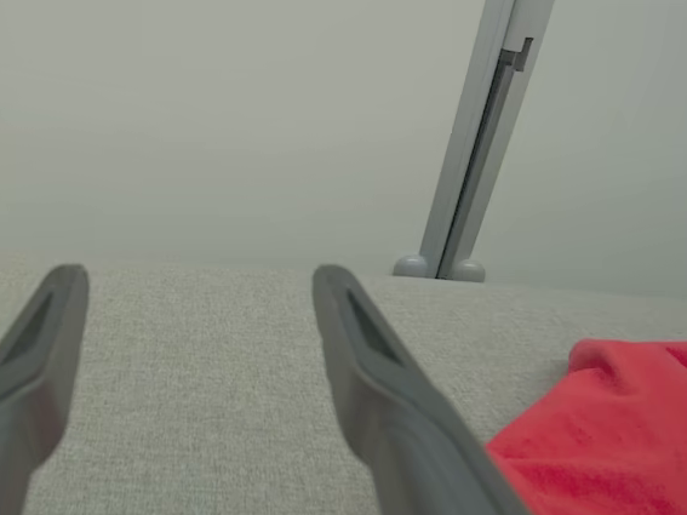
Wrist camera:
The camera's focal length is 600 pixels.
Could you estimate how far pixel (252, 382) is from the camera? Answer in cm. 29.3 centimeters.
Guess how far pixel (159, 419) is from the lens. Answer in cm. 25.7 centimeters.
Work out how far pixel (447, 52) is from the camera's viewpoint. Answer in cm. 64.5 centimeters.
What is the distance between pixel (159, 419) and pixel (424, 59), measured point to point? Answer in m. 0.505 meters.
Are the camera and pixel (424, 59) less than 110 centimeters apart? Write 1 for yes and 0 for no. 1
